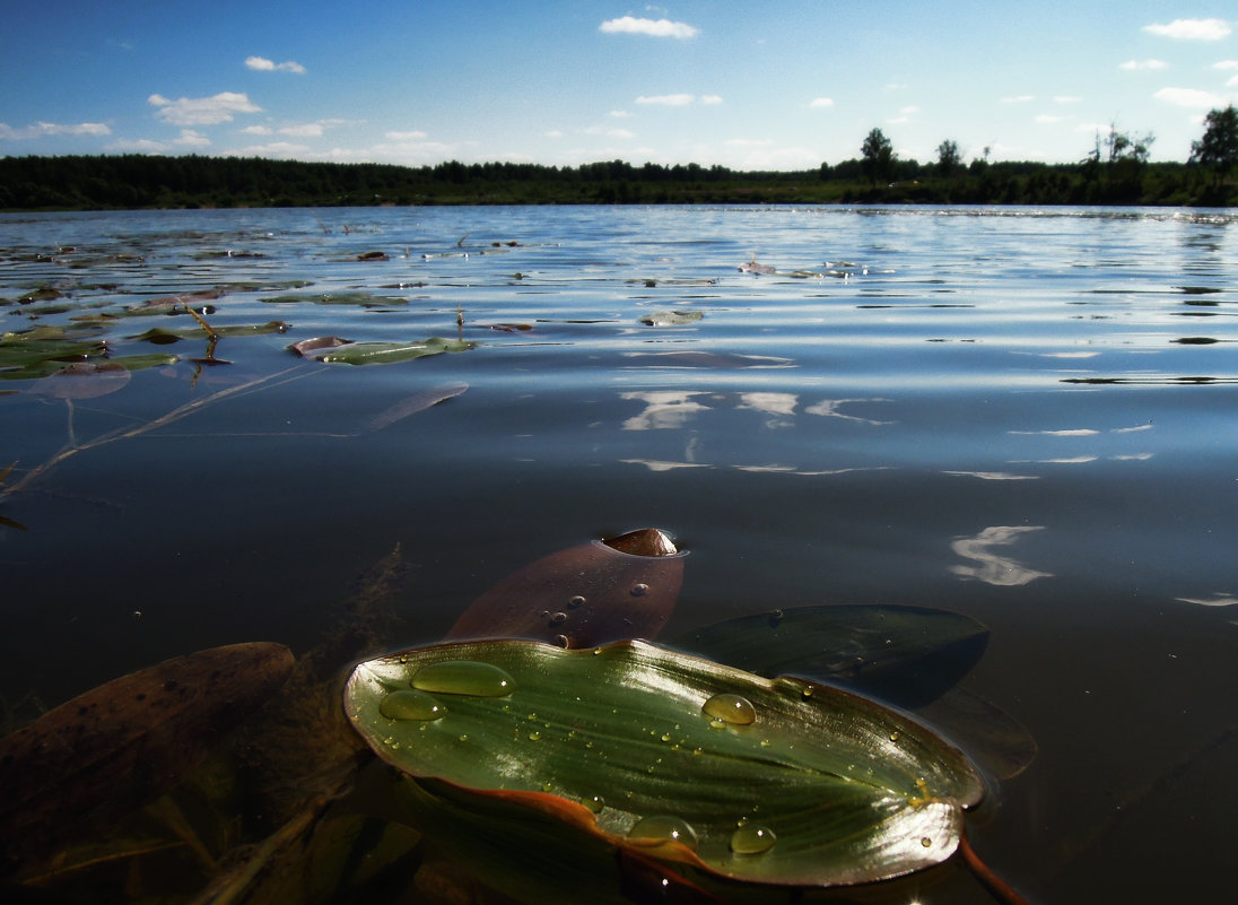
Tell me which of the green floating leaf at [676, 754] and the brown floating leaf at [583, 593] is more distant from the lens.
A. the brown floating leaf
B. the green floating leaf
A. the brown floating leaf
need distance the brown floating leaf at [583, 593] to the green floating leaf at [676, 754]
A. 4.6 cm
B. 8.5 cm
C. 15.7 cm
A. 4.6 cm
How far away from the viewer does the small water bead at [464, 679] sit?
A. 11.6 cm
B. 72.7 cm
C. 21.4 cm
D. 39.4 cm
A. 11.6 cm
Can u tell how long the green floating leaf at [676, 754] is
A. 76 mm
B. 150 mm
A. 76 mm
